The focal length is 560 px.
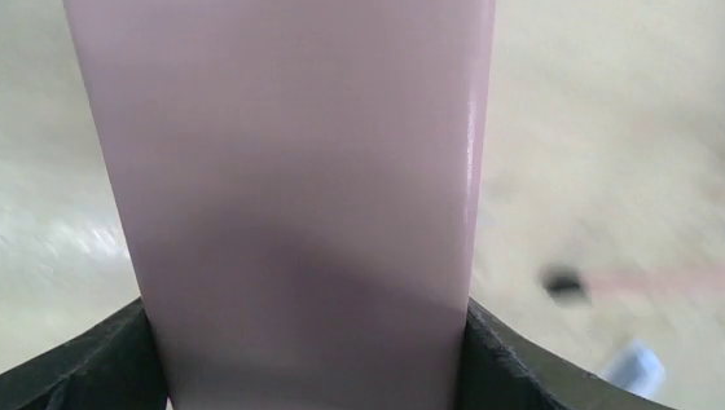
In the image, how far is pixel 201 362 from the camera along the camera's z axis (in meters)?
0.11

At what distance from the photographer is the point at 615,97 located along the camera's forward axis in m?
0.42

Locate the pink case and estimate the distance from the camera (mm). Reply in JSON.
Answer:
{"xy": [289, 153], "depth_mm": 90}

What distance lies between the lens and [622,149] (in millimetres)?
440

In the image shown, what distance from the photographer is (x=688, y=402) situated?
62.9 cm

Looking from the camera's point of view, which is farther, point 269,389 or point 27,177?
point 27,177

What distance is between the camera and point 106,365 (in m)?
0.10

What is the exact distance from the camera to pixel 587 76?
396 millimetres

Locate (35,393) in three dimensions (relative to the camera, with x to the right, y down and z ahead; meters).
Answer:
(-0.047, 0.027, 0.077)

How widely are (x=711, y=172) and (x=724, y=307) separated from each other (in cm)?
18.0

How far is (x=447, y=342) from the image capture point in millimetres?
111

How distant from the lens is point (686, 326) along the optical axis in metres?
0.57

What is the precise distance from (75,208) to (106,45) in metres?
0.20

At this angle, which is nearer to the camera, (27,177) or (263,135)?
(263,135)

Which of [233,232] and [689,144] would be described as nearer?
[233,232]

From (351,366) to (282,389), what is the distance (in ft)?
0.05

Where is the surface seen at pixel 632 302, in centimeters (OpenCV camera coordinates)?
(24.4, 8.8, 51.1)
